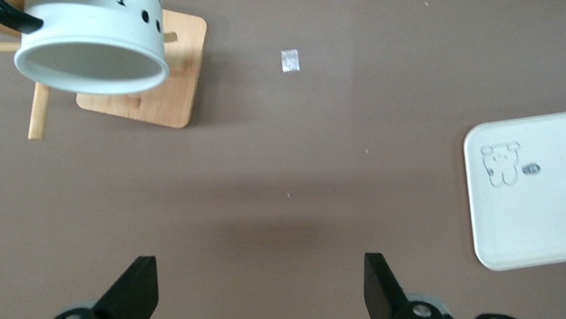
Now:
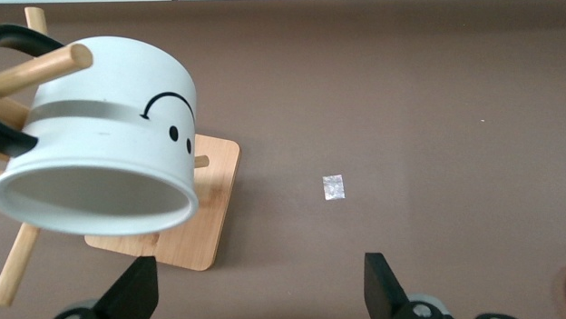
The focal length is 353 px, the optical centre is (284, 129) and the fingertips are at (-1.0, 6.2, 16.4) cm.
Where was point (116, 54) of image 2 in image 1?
out of view
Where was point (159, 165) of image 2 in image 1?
[136, 41]
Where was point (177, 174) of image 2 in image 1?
[151, 48]
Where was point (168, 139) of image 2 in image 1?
[141, 21]
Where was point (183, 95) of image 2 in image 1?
out of view
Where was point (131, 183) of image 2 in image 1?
[117, 55]
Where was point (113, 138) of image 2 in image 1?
[100, 20]
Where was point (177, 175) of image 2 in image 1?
[151, 49]
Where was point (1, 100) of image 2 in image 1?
out of view
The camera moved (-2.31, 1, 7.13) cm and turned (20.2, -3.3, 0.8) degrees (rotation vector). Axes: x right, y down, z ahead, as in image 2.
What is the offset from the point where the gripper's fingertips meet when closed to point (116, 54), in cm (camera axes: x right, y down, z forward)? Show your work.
Match in image 1: out of view, so can't triangulate
Estimated depth ≈ 18.4 cm
Right of the camera = (x − centre x) × depth / focal length = (116 − 284) × 18.4 / 353 = -8.8 cm
Down from the camera = (y − centre y) × depth / focal length = (54 − 129) × 18.4 / 353 = -3.9 cm
From the fingertips = (right, down, depth) − fingertips = (-8.8, -3.9, 18.4) − (-1.0, 6.2, 16.4) = (-7.8, -10.1, 2.0) cm
Would the fingertips close on that exact spot? no
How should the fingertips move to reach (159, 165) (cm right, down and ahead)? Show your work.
Match in image 1: (136, 41)
Lens distortion: small
Without the rotation = (136, 41) rotated by (-20.2, 3.3, -0.8) degrees = (162, 170)
Parallax in y = 170 − 165 = 5 px, too small to triangulate
Estimated depth ≈ 16.6 cm
Right of the camera = (x − centre x) × depth / focal length = (159 − 284) × 16.6 / 353 = -5.9 cm
Down from the camera = (y − centre y) × depth / focal length = (165 − 129) × 16.6 / 353 = 1.7 cm
From the fingertips = (right, down, depth) − fingertips = (-5.9, 1.7, 16.6) − (-1.0, 6.2, 16.4) = (-4.9, -4.5, 0.2) cm
Would the fingertips close on that exact spot? no
